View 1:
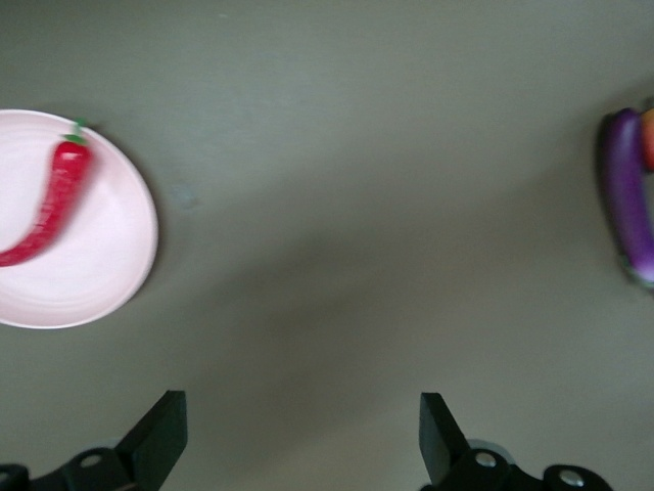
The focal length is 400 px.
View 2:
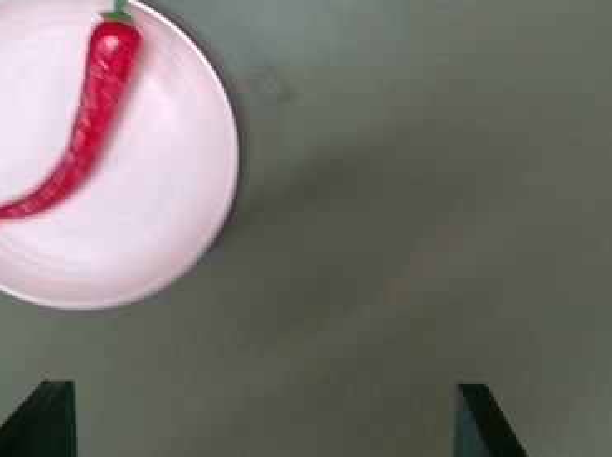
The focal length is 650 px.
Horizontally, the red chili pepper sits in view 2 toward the left.
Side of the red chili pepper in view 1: left.
